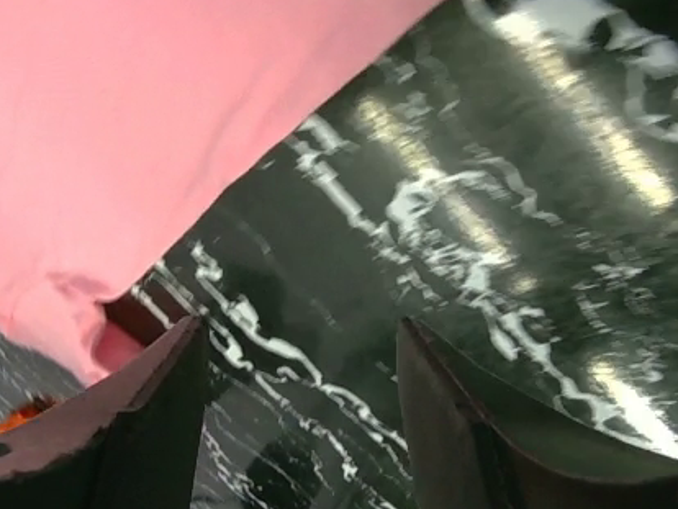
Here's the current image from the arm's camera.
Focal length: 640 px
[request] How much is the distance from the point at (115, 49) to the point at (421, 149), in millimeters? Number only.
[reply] 130
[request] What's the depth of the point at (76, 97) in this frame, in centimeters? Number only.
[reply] 28.0
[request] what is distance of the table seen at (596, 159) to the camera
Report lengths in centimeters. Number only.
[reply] 17.9
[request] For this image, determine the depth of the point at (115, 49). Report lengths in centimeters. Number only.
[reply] 24.7
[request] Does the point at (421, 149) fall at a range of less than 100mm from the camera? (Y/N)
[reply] N
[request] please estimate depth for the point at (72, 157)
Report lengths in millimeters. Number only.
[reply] 315
